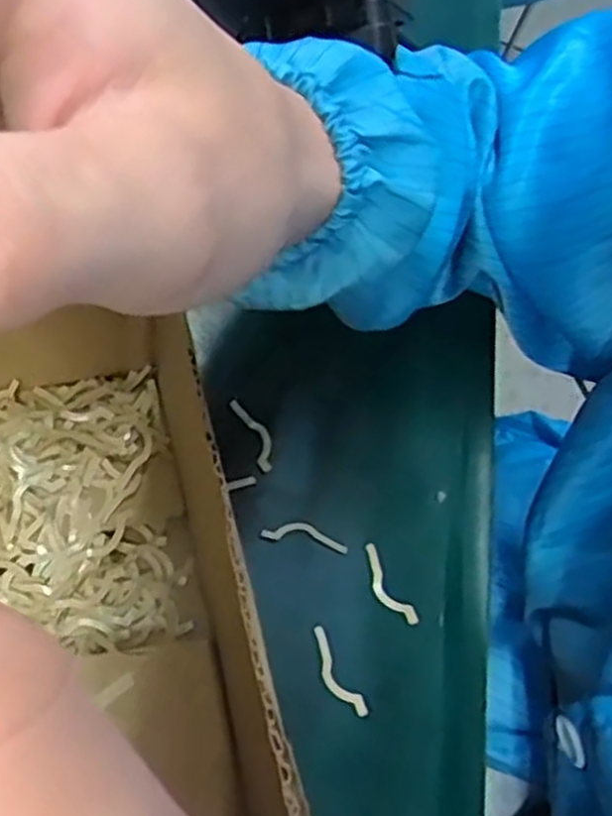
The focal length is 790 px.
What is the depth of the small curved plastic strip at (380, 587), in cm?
33.6
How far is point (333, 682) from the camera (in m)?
0.320
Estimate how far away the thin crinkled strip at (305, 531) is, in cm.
34.1
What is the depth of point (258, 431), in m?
0.355
